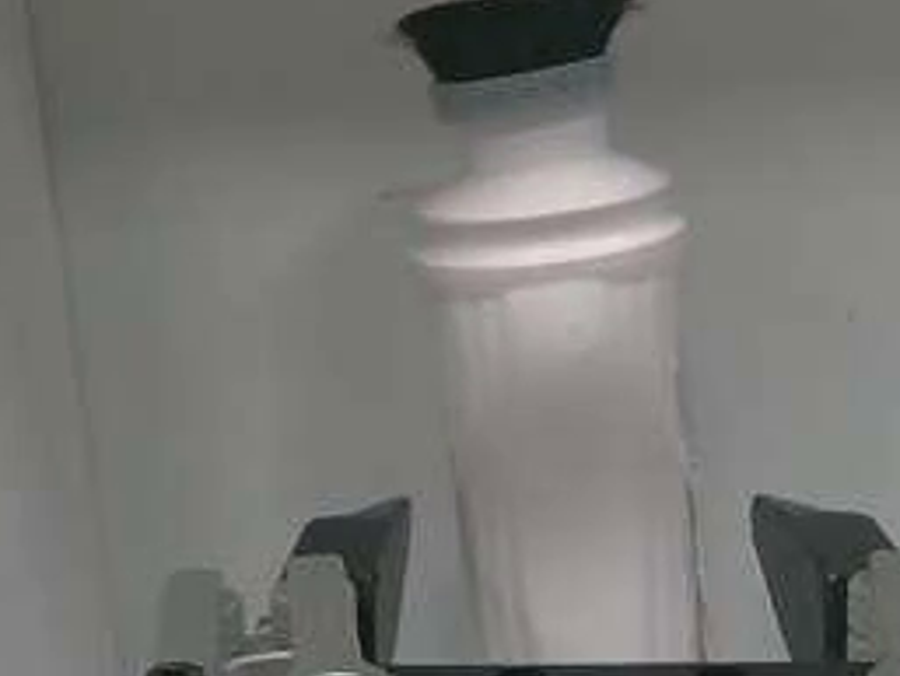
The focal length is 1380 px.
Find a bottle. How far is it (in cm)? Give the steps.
Location: (558, 348)
Edges: (447, 333), (678, 316)
Size in pixels = √((678 − 447)² + (333 − 316)²) = 232 px
True size ≈ 3.2 cm
Distance from the camera = focal length × true size ÷ size in pixels = 1380 × 3.2 ÷ 232 = 19.0 cm
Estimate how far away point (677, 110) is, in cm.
24.1
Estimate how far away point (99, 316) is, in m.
0.237
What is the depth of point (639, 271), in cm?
18.3
